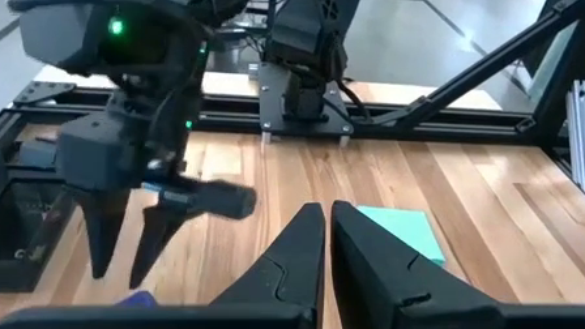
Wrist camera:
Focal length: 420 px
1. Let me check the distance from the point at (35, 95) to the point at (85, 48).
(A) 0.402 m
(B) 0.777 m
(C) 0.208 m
(A) 0.402 m
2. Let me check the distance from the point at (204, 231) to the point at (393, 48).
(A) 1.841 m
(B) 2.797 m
(B) 2.797 m
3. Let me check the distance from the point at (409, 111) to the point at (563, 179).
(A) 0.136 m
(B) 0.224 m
(B) 0.224 m
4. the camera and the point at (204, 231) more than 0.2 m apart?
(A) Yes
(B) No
(A) Yes
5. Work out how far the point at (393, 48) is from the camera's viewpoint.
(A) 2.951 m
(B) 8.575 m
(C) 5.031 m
(A) 2.951 m
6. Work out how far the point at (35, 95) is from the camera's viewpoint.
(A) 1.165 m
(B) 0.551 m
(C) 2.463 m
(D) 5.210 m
(B) 0.551 m
